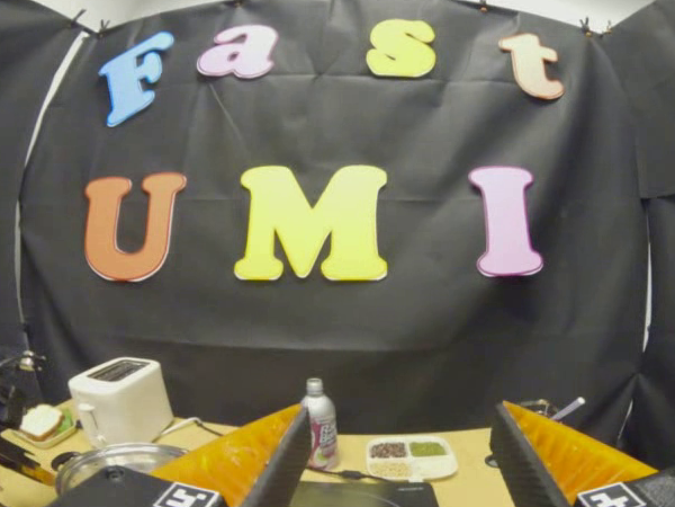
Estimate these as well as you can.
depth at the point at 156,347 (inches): 32
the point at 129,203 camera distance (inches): 34
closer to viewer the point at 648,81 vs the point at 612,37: point at 648,81
